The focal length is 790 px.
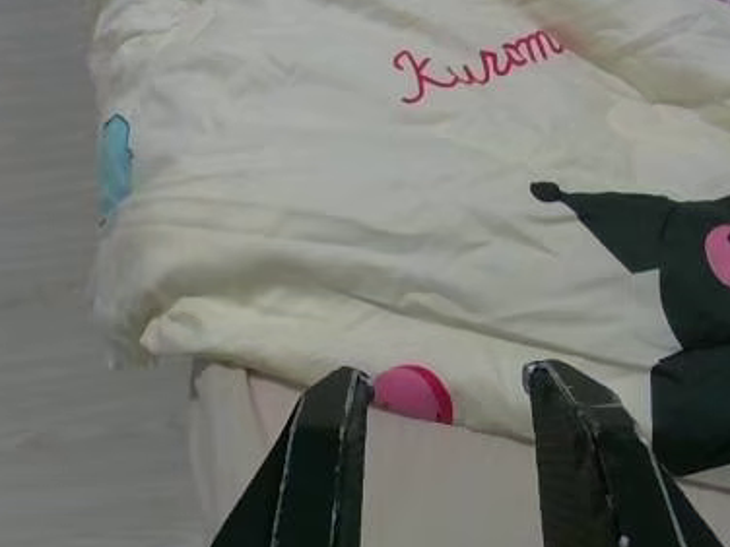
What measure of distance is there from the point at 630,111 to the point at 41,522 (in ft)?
2.259

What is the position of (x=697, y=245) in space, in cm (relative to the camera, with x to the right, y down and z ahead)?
(17.9, -1.5, 42.3)

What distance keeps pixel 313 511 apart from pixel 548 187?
39.3 centimetres

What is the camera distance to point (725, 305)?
410 millimetres

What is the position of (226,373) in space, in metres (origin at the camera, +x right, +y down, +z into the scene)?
(-0.077, 0.057, 0.451)

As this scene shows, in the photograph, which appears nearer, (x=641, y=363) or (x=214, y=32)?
(x=641, y=363)

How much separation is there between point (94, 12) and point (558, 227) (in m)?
0.408

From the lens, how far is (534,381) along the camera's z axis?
11.2 cm

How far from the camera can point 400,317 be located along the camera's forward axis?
431mm

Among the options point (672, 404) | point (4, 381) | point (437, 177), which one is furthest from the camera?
point (4, 381)

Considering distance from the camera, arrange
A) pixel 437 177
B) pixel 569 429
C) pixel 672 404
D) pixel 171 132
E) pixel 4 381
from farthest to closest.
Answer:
pixel 4 381, pixel 171 132, pixel 437 177, pixel 672 404, pixel 569 429

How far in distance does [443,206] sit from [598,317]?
0.103 meters

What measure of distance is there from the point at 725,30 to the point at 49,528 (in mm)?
756

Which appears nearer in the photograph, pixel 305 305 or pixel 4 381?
pixel 305 305

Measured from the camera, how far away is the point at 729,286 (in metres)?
0.413

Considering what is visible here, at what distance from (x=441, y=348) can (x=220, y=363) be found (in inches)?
5.02

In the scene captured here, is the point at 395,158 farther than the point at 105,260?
No

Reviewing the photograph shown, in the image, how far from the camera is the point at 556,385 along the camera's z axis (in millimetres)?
101

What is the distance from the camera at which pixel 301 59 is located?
51.9 centimetres

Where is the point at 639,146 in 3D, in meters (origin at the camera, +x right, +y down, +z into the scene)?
(0.165, -0.076, 0.478)

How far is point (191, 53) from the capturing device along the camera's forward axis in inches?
21.35

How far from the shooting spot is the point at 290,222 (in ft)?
1.478

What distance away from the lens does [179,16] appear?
22.27 inches
